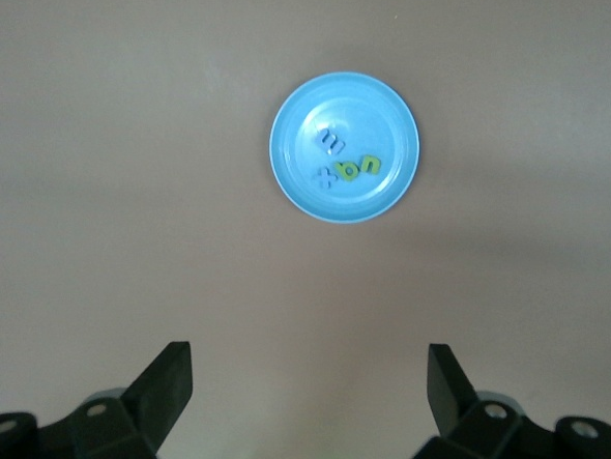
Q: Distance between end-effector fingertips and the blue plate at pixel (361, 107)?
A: 43.5 centimeters.
